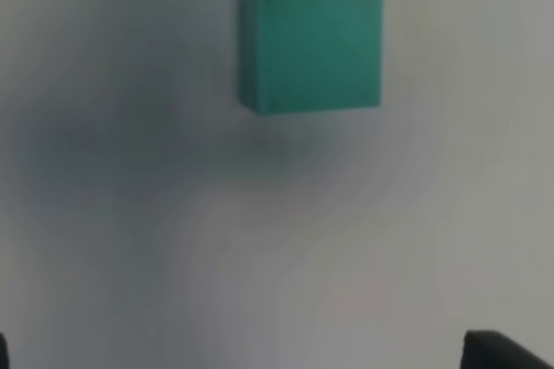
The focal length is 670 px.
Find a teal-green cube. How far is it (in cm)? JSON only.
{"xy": [311, 32], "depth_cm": 20.4}
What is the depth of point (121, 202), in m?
0.247
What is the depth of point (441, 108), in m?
0.260
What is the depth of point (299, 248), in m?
0.262
